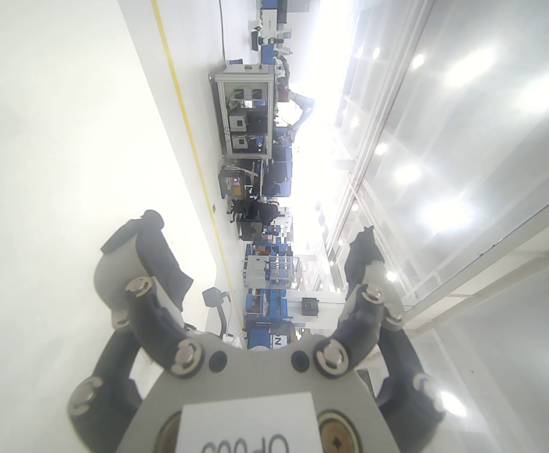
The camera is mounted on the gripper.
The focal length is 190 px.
[request] Is the spot at pixel (89,305) nearer to the camera than the spot at pixel (61,367), or the other way round? Tell me briefly.
[reply] Should be the spot at pixel (61,367).
[request] does the spot at pixel (109,265) sit further than 0.04 m away from the lens
[reply] Yes
[request] Is the spot at pixel (100,102) in front of the spot at pixel (58,171), as seen from the camera?
[reply] No
[request] Tell me how far into the scene the spot at pixel (386,67) sits, measured from the camera. Answer in m. Roughly is fine. Tell me briefly.
[reply] It's about 4.75 m away.
[request] What's the camera depth reading for the spot at pixel (285,278), in m? Roughly is fine. Tell me briefly.
[reply] Roughly 5.96 m from the viewpoint.
